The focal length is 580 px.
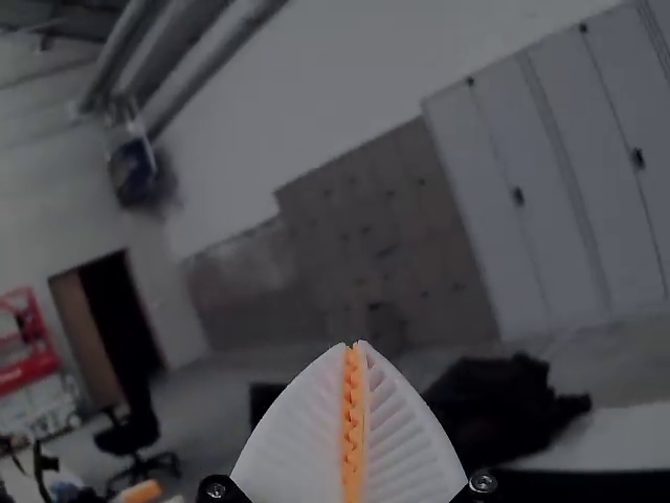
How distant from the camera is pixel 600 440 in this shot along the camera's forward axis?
1.029 meters

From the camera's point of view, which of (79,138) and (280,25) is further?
(79,138)

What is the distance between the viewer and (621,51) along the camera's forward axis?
168.1 cm

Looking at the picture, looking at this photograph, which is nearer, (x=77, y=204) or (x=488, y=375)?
(x=488, y=375)

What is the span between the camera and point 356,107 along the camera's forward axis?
2.656 metres

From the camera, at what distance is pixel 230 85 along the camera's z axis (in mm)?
3228

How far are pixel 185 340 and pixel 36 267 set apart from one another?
138.7 centimetres

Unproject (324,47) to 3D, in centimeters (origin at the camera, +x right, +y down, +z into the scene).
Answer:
(-9.0, -104.0, 264.4)

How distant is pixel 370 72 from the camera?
2.523m

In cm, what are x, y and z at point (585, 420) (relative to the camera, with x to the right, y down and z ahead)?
(54.4, 35.4, 114.7)

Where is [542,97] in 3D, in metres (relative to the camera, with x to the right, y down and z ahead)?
(0.761, -0.624, 2.004)

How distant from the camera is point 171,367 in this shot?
4327 millimetres

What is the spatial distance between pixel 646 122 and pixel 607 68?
0.235 meters

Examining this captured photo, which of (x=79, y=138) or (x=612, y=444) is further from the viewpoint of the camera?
(x=79, y=138)

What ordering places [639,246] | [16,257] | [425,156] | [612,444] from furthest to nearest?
[16,257], [425,156], [639,246], [612,444]

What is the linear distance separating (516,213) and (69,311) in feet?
9.324

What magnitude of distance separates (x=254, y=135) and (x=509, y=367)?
2400 mm

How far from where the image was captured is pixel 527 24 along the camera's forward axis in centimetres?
192.3

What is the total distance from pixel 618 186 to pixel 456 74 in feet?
2.636

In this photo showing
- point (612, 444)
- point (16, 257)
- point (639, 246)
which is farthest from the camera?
point (16, 257)

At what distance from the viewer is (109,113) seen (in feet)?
13.507

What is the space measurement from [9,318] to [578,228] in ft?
11.876

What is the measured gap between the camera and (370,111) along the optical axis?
260.8 cm
